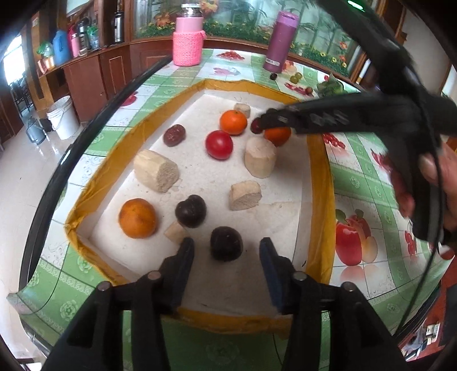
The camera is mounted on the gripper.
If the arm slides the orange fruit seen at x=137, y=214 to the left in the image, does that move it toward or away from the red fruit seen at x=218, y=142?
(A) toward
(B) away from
B
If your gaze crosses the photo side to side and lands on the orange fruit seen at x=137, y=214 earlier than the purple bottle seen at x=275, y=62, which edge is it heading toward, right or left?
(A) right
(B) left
A
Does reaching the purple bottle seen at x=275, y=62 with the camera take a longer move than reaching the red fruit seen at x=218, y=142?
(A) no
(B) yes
B
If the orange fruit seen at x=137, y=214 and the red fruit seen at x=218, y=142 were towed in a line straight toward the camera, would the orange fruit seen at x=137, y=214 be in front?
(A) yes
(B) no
A
